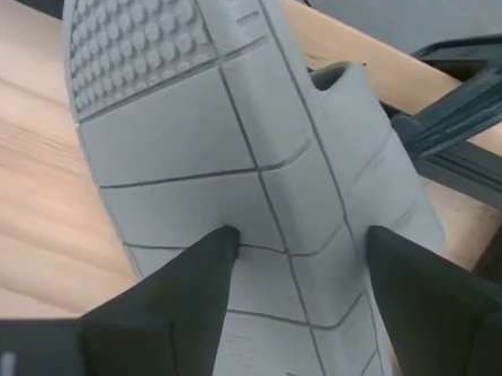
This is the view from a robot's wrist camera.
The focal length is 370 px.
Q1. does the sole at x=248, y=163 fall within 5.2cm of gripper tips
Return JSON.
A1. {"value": true}

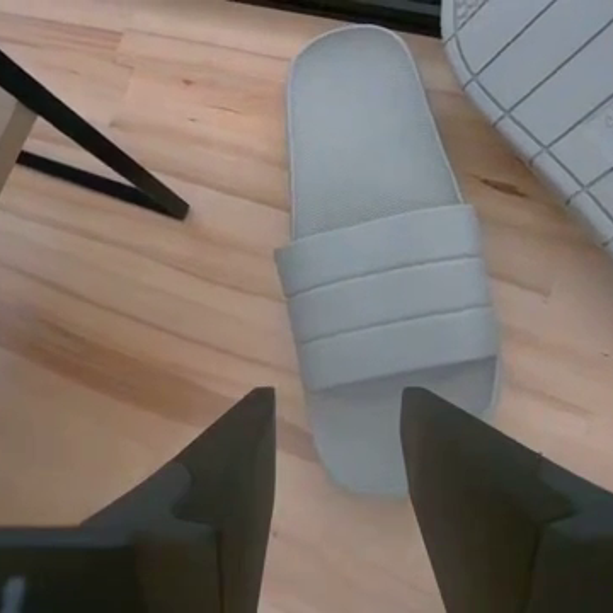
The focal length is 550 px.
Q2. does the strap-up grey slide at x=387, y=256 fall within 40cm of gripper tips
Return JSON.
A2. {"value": true}

